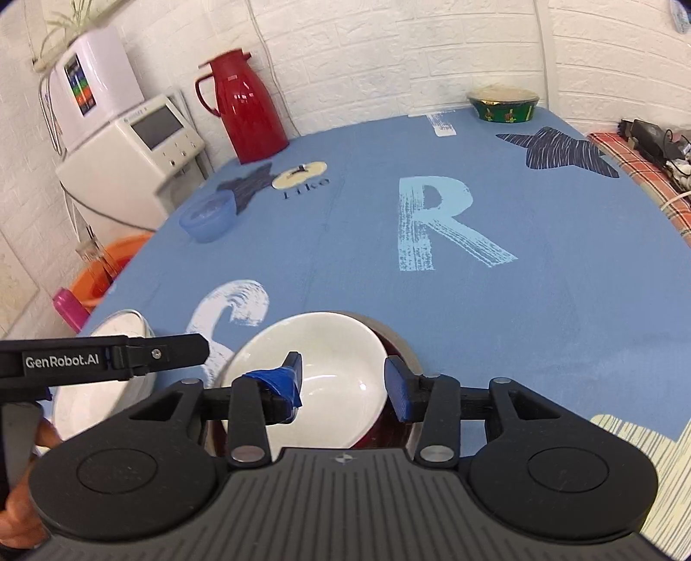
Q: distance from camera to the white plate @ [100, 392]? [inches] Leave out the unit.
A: 10.5
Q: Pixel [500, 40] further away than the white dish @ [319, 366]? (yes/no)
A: Yes.
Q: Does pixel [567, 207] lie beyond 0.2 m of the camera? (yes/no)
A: Yes.
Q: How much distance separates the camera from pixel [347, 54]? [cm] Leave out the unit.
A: 62.9
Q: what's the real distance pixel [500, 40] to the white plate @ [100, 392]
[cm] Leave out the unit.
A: 96.5
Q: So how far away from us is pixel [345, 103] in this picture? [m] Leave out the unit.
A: 0.720
